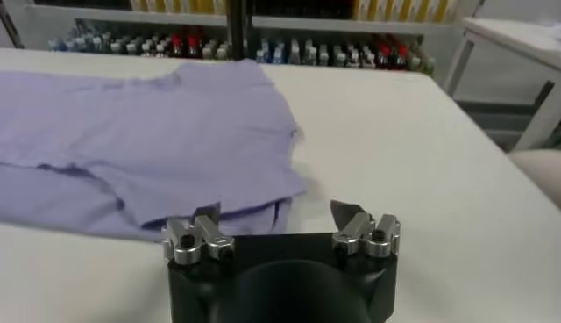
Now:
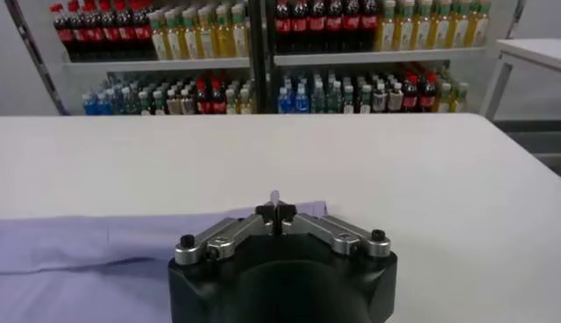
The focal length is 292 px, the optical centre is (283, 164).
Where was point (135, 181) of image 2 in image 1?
[107, 108]
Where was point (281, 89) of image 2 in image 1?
[258, 52]
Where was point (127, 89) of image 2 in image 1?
[98, 39]
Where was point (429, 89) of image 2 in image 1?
[399, 61]
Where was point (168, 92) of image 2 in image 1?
[143, 46]
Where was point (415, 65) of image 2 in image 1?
[390, 38]
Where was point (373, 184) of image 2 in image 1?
[322, 121]
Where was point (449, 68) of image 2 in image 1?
[421, 44]
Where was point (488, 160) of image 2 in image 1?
[423, 109]
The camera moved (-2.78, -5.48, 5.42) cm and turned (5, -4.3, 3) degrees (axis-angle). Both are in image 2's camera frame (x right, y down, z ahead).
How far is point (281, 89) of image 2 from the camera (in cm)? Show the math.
Same point in image 1: (258, 52)
Lens distortion: small
Without the rotation = (258, 52) rotated by (-5, 4.3, -3) degrees = (275, 82)
Parallax in y = 82 - 89 = -7 px, too small to triangulate
Depth by eye ≈ 133.9 cm
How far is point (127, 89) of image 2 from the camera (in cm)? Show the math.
Same point in image 1: (98, 39)
Lens distortion: small
Without the rotation = (98, 39) rotated by (-5, 4.3, -3) degrees = (127, 81)
Parallax in y = 81 - 89 = -8 px, too small to triangulate
Depth by eye ≈ 138.5 cm
